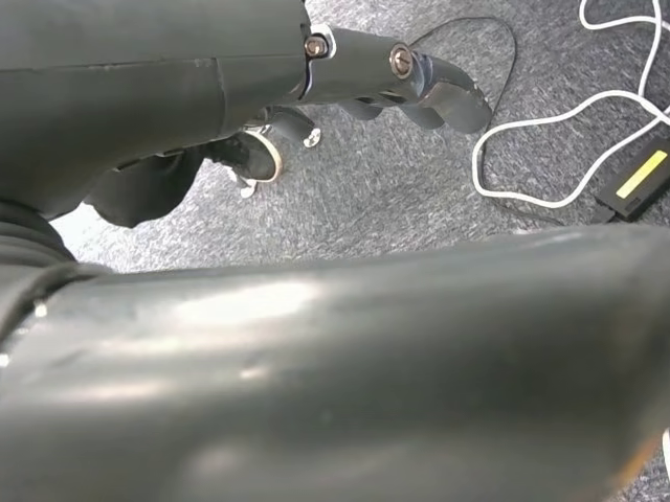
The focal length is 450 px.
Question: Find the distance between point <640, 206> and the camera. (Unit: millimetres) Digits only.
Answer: 484

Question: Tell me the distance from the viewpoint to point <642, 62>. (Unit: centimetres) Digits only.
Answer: 55.6

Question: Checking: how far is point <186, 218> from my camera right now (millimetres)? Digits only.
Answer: 1107

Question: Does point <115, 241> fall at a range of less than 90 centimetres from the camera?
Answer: Nope.

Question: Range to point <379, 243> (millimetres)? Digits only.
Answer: 726

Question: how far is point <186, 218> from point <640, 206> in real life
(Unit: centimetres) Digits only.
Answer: 93.6

